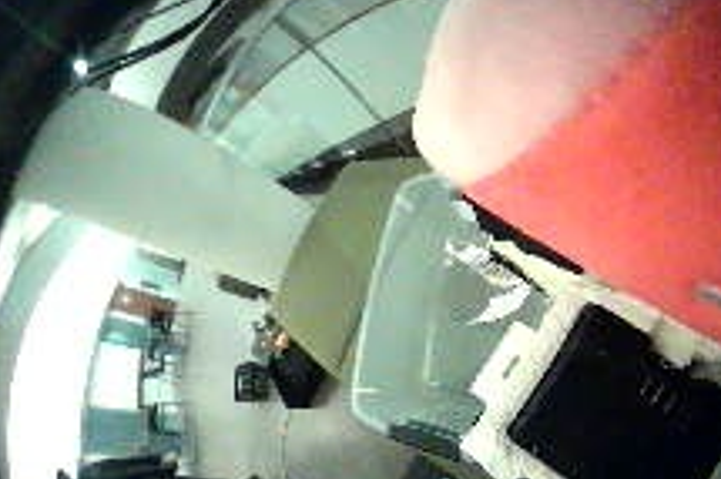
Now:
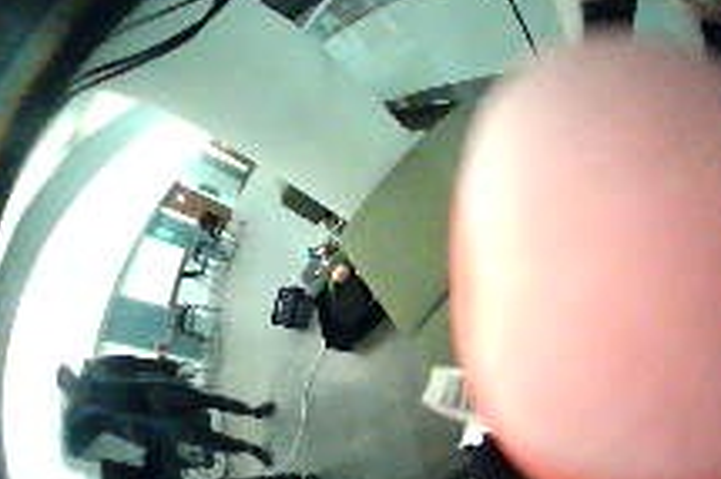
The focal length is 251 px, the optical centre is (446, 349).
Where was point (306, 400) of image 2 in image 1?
[284, 464]
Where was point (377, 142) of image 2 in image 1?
[281, 217]
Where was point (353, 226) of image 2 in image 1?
[278, 297]
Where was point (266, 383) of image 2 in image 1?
[244, 459]
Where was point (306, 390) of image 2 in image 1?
[281, 455]
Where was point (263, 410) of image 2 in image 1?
out of view
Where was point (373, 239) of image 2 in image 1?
[298, 304]
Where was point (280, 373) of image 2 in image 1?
[254, 446]
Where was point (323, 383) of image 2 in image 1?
[293, 444]
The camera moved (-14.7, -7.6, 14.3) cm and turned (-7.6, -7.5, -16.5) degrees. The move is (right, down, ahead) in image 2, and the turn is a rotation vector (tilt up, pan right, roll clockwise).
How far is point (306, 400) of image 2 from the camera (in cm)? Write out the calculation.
Same point in image 1: (284, 464)
Lens distortion: too large to triangulate
Estimated depth ≈ 153.5 cm
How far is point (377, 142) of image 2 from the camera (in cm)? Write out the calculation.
Same point in image 1: (281, 217)
Lens distortion: too large to triangulate
Estimated depth ≈ 90.6 cm
